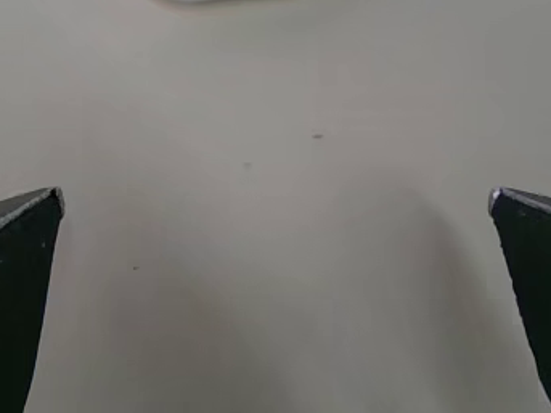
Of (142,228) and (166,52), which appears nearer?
(142,228)

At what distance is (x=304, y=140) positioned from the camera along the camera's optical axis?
0.419 ft

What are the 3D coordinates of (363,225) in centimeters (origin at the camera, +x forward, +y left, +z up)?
(11.9, -1.6, -0.3)

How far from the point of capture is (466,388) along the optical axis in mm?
104

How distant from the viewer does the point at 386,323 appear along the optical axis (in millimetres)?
109

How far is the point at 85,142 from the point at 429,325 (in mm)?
72

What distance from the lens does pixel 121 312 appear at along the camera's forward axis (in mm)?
103

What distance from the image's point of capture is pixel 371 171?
0.126 meters

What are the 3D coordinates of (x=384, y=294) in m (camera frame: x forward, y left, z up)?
(0.112, -0.019, -0.015)

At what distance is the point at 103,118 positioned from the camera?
0.124m

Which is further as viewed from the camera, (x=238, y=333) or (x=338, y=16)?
(x=338, y=16)

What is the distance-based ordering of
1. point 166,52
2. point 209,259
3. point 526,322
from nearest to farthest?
point 526,322 < point 209,259 < point 166,52

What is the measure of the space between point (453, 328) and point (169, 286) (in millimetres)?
48

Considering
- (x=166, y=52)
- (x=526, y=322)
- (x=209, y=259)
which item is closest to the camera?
(x=526, y=322)

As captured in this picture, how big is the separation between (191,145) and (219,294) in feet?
0.104

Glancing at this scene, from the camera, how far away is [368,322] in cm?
11.0

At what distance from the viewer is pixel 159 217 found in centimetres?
11.5

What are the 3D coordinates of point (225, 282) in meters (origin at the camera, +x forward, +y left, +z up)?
(0.111, 0.009, -0.013)

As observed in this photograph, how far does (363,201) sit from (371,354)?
3.0 centimetres

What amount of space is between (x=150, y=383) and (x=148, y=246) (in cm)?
2.5

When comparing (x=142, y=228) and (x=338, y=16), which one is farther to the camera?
(x=338, y=16)

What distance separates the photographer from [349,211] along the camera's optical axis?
0.396 ft
